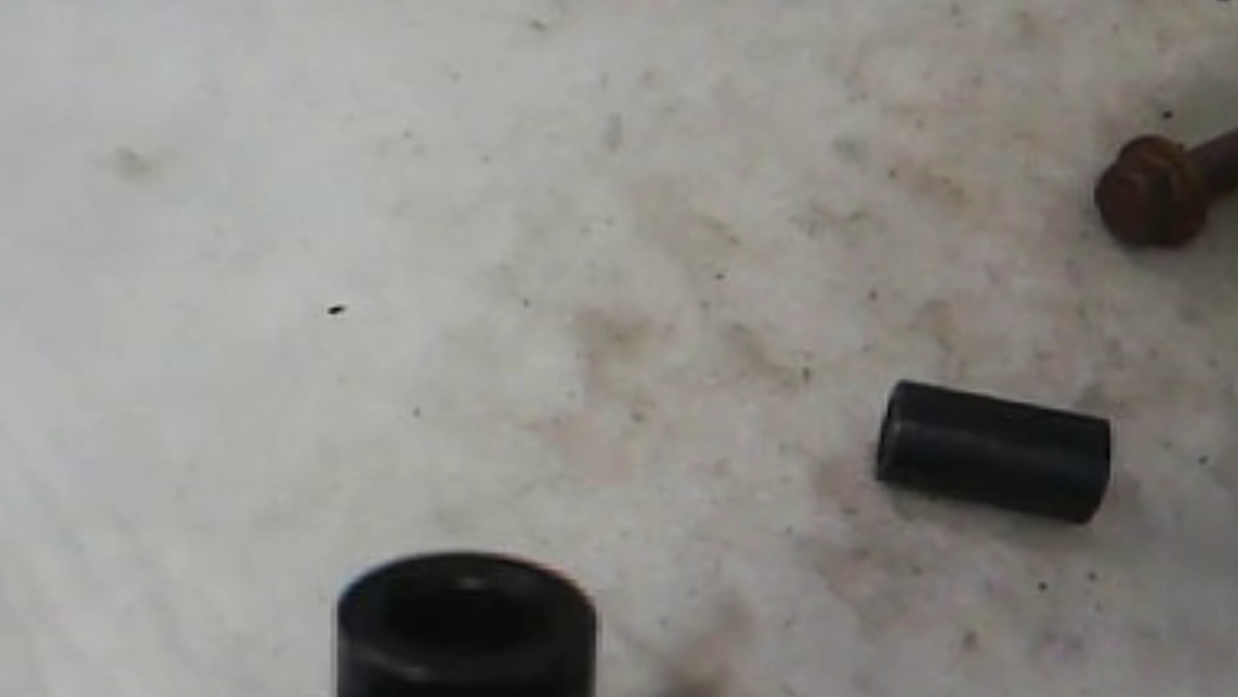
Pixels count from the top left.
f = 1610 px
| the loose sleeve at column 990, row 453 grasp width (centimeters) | 1.7 |
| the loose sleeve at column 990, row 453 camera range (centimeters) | 26.1 |
